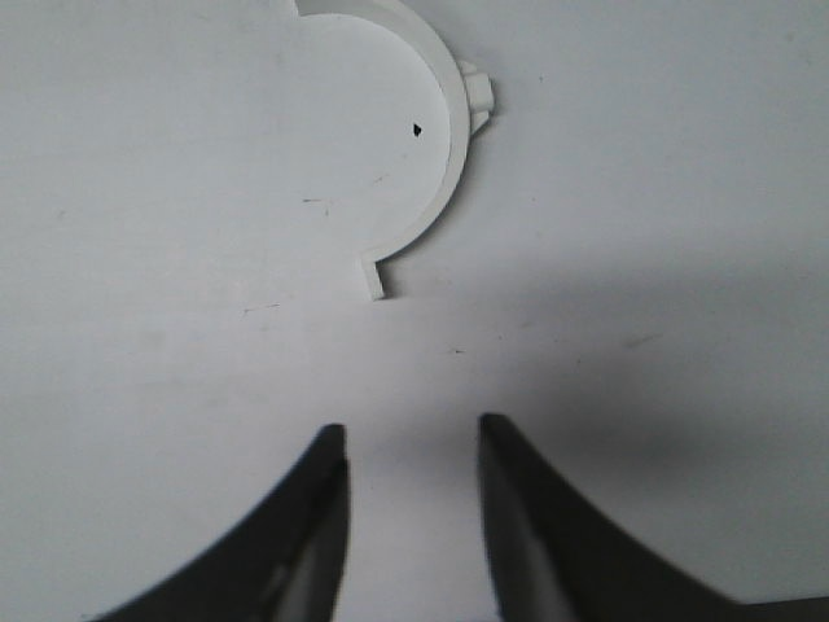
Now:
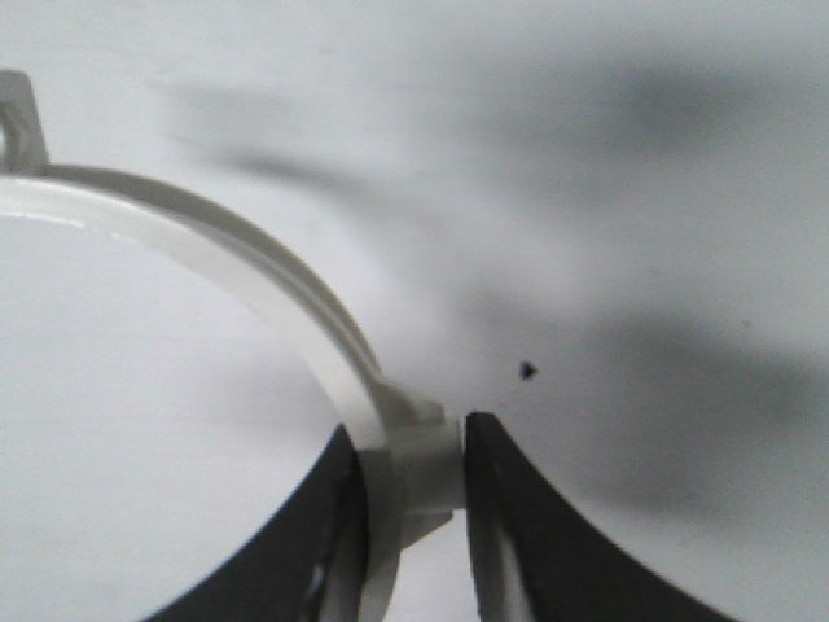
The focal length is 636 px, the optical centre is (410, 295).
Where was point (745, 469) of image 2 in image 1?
[558, 175]
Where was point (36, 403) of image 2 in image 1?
[107, 201]
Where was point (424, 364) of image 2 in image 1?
[344, 138]
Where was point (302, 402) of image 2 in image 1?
[273, 175]
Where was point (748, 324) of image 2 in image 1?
[531, 81]
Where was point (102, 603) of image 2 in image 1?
[157, 345]
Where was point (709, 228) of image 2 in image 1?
[491, 27]
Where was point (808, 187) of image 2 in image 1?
out of view
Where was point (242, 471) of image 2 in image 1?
[242, 229]
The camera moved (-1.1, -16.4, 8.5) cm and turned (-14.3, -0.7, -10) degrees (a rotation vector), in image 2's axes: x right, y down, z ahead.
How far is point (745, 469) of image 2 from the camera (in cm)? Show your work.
In image 1: (558, 175)
Lens distortion: small
Without the rotation = (558, 175) rotated by (14.3, 0.7, 10) degrees = (613, 31)
Parallax in y = 31 - 469 = -438 px
Pixels from centre = 31 - 295 = -264 px
Depth = (focal length * move down - pixels from centre * move ahead) / parallax = (636 * (-16.4) - (-264) * 8.5) / (-438) = (-10430.4 - (-2244)) / (-438) = -8186.4 / (-438) = 18.7 cm
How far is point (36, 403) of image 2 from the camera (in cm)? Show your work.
In image 1: (107, 201)
Lens distortion: small
Without the rotation = (107, 201) rotated by (14.3, 0.7, 10) degrees = (129, -26)
Parallax in y = -26 - 403 = -429 px
Pixels from centre = -26 - 295 = -321 px
Depth = (focal length * move down - pixels from centre * move ahead) / parallax = (636 * (-16.4) - (-321) * 8.5) / (-429) = (-10430.4 - (-2728.5)) / (-429) = -7701.9 / (-429) = 18.0 cm
